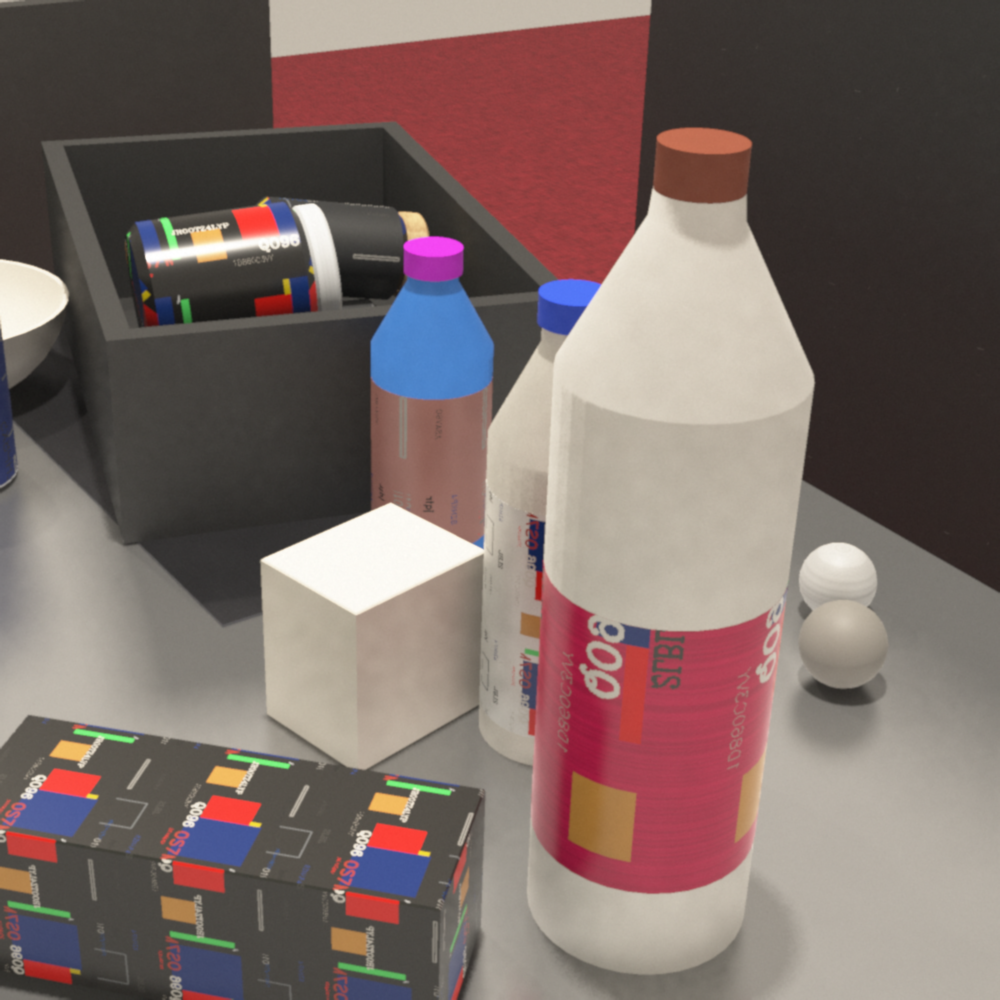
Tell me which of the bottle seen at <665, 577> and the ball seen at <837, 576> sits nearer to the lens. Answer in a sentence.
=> Of the two, the bottle seen at <665, 577> and the ball seen at <837, 576>, the one nearest the camera is the bottle.
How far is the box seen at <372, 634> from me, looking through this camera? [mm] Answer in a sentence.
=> From the viewpoint of this photo, the box seen at <372, 634> is 705 mm away.
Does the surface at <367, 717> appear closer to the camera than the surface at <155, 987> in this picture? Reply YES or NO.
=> NO
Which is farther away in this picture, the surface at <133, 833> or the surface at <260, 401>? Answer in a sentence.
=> For the surface at <133, 833> versus the surface at <260, 401>, the deeper object is the surface at <260, 401>.
